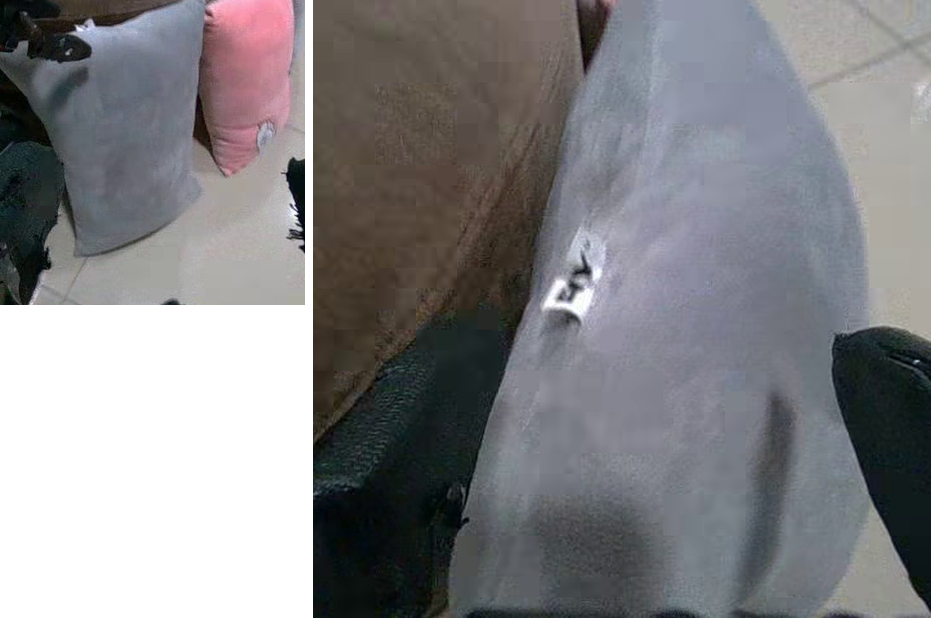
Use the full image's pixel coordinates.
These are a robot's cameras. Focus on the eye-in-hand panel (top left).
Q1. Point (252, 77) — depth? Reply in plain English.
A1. Around 61.5 cm.

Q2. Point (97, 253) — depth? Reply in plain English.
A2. Around 64.8 cm.

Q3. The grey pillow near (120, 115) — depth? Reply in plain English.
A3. Around 44.6 cm.

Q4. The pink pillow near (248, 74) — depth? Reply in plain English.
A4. Around 60.8 cm.

